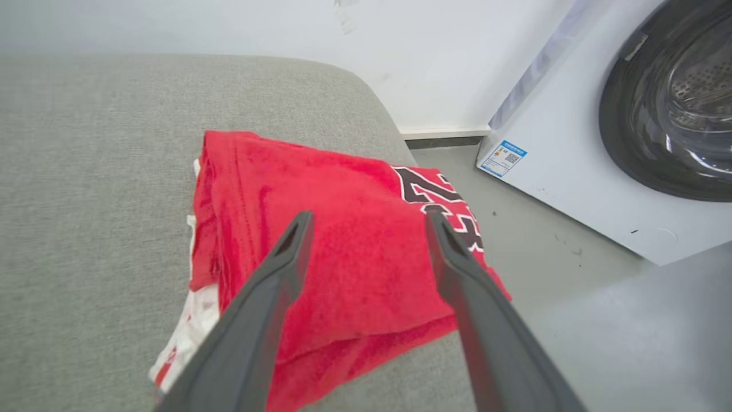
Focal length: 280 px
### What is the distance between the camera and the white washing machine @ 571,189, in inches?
30.6

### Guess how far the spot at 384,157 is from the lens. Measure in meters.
0.277

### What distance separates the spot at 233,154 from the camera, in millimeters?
168

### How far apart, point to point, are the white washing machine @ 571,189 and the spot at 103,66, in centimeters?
98.7

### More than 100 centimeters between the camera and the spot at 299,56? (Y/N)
N

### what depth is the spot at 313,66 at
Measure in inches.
13.8

